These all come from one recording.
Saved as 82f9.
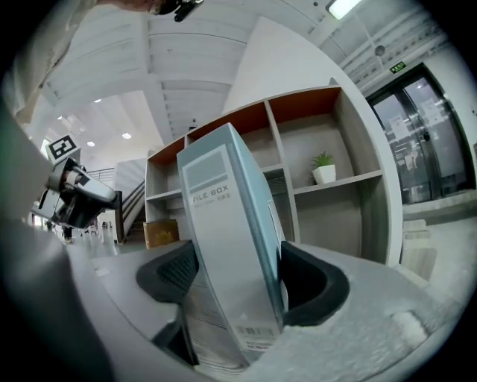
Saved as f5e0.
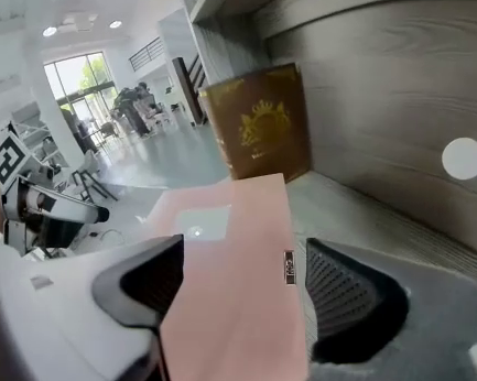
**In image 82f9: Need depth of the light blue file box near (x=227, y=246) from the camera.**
Approximately 6.5 centimetres

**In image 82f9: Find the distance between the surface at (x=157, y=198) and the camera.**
Approximately 43.9 centimetres

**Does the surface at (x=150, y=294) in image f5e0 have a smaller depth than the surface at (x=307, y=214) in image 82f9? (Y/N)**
Y

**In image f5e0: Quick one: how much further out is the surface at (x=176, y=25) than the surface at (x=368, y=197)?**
Approximately 182.9 centimetres

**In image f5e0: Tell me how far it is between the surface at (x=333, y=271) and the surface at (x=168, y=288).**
Approximately 9.7 centimetres

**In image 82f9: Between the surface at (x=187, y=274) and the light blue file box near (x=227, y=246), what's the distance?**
Approximately 3.9 centimetres

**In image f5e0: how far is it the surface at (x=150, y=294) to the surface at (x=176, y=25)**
Approximately 382.8 centimetres

